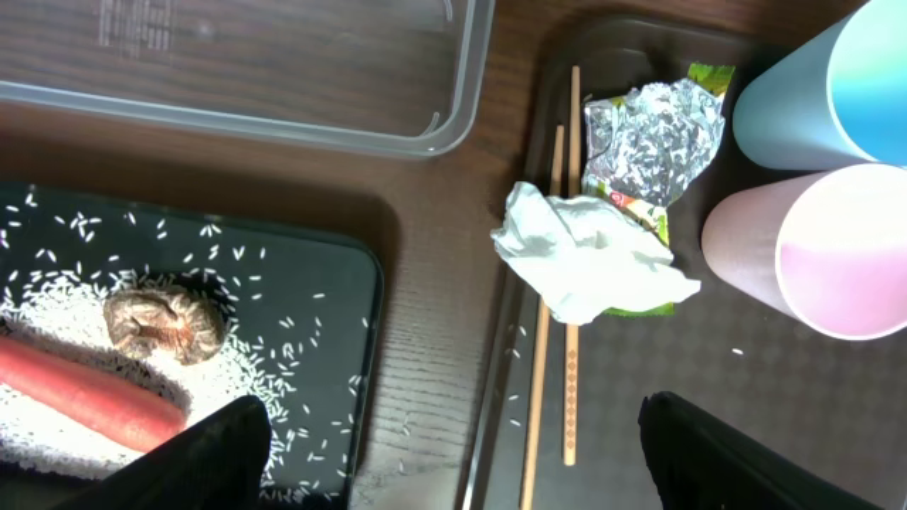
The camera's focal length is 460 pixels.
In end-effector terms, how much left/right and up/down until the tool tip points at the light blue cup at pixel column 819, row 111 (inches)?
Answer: 6.2 inches right, 1.6 inches up
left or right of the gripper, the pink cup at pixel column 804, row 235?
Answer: Right
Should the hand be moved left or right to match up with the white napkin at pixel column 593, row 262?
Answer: Right
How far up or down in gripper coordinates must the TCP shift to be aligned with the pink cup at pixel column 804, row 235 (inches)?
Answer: 0.9 inches down
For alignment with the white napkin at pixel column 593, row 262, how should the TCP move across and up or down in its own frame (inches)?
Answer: 2.9 inches right, 1.5 inches down
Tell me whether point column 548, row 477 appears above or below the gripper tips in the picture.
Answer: Below
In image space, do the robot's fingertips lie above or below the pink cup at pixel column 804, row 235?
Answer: Below
